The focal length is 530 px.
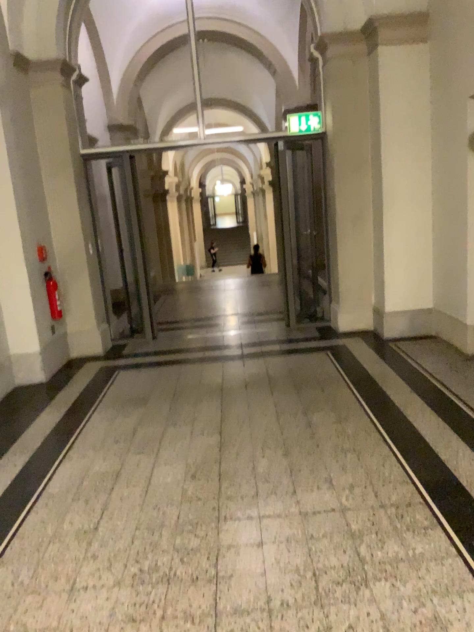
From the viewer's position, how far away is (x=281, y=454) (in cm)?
319

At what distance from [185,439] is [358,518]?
1.39m

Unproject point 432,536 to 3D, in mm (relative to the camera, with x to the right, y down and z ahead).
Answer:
(861, 995, 2320)

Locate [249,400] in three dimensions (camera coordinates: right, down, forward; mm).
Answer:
(105, 714, 4148)

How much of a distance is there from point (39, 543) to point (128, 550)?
1.51 ft

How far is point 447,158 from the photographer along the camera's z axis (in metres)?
4.70

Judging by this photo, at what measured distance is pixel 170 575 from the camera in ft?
7.31

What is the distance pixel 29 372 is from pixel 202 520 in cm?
301

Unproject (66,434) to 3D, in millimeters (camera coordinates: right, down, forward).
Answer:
(-1206, 894, 3764)

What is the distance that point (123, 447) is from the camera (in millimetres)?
3488

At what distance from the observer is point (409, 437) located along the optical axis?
325 cm

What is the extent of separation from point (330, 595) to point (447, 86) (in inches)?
166

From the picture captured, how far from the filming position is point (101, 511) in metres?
2.75

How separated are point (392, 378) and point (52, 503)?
277 cm

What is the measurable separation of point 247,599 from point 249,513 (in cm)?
57

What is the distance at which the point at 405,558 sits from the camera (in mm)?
2199

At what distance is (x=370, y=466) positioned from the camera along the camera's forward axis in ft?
9.68

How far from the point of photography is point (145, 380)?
4.85 metres
